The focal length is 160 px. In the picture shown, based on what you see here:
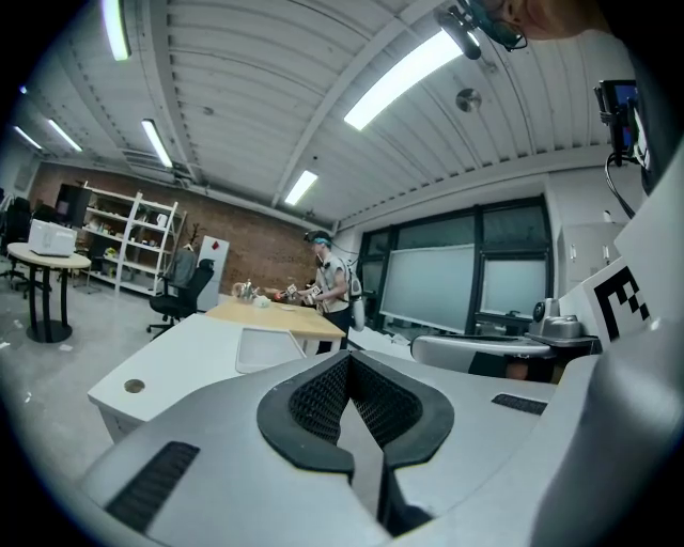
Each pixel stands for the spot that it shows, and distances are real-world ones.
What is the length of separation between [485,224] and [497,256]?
1.775 feet

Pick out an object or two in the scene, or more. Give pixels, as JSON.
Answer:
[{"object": "pale dish", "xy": [280, 305]}, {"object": "person", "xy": [327, 283]}]

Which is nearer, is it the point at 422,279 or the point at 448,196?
the point at 448,196

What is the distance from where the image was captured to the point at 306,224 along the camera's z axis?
13.177 feet

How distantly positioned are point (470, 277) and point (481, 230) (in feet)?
2.223

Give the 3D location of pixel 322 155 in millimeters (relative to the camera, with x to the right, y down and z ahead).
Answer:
(-366, -1664, 2009)

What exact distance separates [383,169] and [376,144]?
18.14 inches

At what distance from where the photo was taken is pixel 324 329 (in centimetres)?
119.4

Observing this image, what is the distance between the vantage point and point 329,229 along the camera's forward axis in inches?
180.90

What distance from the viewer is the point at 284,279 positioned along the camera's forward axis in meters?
3.956

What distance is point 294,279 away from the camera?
4.102 meters

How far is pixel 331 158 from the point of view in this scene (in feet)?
6.748

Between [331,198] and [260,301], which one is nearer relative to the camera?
[260,301]

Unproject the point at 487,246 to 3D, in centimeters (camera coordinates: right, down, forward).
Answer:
(176.5, -32.4, 166.3)

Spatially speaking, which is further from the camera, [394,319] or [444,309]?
[394,319]

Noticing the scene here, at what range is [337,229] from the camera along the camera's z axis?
4.336 meters

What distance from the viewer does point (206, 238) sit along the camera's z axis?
2518 mm

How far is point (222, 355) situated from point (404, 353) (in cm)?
235.9
